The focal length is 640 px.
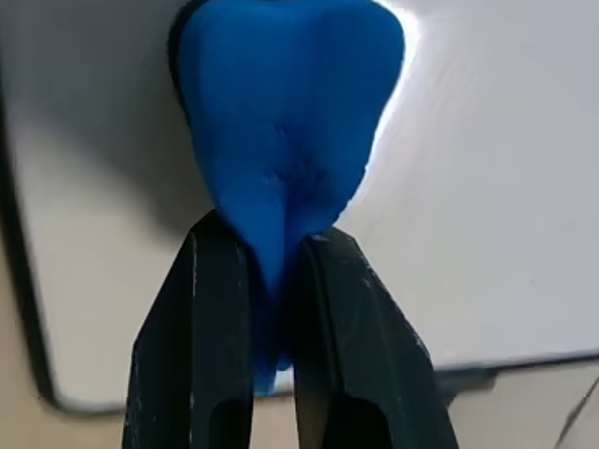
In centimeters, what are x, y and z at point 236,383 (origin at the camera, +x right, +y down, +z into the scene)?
(-0.8, 2.0, 8.1)

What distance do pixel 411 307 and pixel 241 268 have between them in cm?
7.3

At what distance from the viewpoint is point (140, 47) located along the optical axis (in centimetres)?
10.1

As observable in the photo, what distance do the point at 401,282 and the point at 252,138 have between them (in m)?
0.068

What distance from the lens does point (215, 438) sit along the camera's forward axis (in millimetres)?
76

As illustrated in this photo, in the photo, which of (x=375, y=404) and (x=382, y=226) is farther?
(x=382, y=226)

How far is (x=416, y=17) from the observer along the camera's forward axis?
11.2cm

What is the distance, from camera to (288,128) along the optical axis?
0.103m

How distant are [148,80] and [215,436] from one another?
0.195ft

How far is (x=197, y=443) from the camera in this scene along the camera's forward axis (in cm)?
7.4

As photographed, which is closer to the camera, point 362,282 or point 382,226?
point 362,282

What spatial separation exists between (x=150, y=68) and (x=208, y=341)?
0.047 m

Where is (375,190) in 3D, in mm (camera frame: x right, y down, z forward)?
(15, -7, 135)

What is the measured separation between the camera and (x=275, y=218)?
108mm

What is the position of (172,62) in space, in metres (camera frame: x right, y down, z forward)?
(-0.022, -0.028, 0.106)

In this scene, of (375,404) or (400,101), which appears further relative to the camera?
(400,101)

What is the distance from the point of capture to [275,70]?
0.319 ft

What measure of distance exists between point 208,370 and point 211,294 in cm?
1.5

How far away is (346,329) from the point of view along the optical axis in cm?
9.3

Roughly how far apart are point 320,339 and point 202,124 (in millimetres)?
37

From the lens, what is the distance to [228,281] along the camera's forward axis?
3.80 inches
